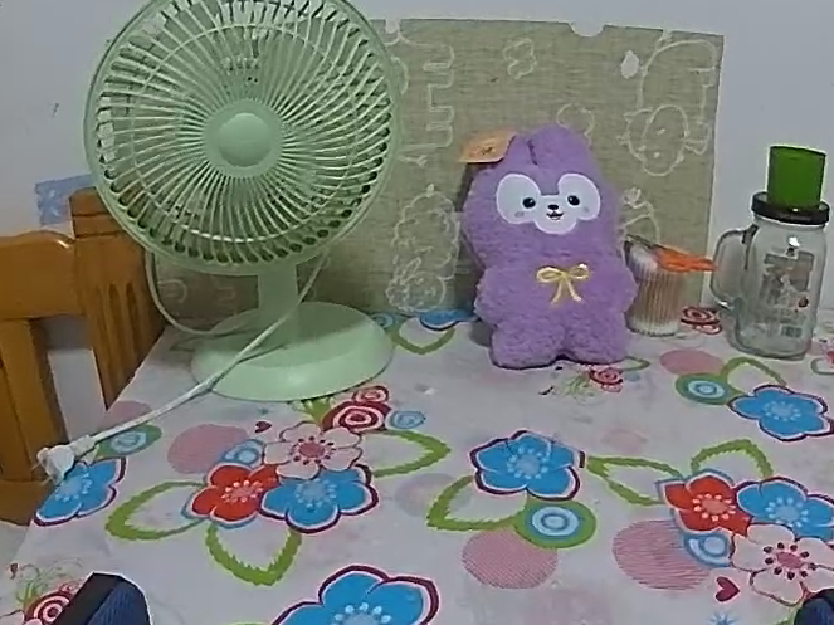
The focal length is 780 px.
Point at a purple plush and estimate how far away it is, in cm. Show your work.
Pixel: (557, 284)
Edges: (480, 259), (620, 238)
Apparent span = √((620 - 480)² + (259 - 238)²) = 142 px
Real span ≈ 12.4 cm
Depth = focal length · real span / apparent span = 780 · 12.4 / 142 = 68.1 cm
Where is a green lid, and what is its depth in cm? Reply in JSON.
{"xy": [795, 171], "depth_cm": 60.9}
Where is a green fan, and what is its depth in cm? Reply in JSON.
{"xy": [243, 97], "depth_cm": 46.1}
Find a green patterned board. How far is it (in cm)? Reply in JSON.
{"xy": [642, 92], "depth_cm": 70.4}
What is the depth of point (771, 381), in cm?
62.4
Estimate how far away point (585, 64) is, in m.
0.689
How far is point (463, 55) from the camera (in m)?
0.678
